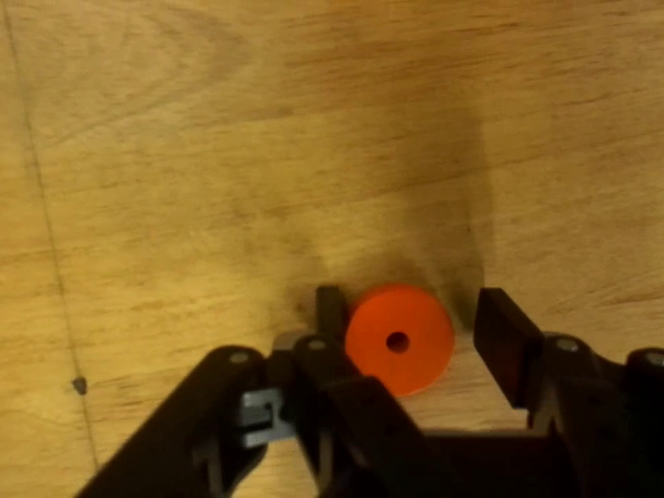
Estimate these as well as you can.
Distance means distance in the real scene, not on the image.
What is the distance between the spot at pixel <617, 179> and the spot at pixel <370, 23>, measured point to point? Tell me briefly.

Close to 9.7 cm.

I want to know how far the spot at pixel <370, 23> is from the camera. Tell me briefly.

Its depth is about 16.0 cm.

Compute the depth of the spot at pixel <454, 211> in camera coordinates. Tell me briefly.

Maybe 17.0 cm.

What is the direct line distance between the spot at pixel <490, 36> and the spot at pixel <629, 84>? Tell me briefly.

About 4.9 cm, straight-line.

